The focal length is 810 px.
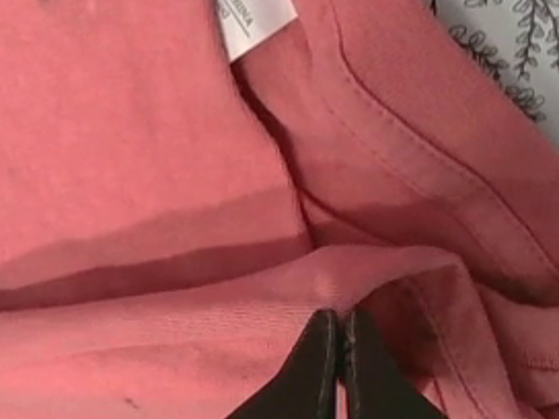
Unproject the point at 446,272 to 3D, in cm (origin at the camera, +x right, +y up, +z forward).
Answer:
(3.3, -1.2, 15.5)

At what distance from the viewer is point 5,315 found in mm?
250

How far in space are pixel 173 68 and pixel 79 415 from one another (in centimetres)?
13.1

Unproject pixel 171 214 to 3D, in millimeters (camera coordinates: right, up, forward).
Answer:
(-26, -1, 201)

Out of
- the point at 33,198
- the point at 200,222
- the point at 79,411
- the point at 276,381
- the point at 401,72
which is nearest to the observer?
the point at 276,381

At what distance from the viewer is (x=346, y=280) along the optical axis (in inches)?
6.17

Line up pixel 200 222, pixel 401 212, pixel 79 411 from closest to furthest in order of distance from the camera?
1. pixel 401 212
2. pixel 200 222
3. pixel 79 411

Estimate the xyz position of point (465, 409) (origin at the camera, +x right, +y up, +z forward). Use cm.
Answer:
(4.0, -4.3, 16.8)

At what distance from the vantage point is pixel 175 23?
0.548ft

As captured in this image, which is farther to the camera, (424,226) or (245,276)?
(245,276)

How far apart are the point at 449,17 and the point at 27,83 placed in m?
0.104

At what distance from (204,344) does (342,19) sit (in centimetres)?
9.4

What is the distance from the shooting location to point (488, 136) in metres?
0.150

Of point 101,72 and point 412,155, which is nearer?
point 412,155

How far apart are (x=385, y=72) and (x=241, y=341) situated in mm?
80

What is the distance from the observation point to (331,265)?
0.529ft

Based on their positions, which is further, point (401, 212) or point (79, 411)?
point (79, 411)

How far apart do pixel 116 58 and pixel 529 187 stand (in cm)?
9.3

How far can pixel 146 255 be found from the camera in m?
0.213

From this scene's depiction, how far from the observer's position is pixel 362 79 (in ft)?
0.497

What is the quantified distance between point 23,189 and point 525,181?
0.136 meters

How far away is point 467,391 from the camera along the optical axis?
164mm

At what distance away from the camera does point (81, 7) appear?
0.177 m
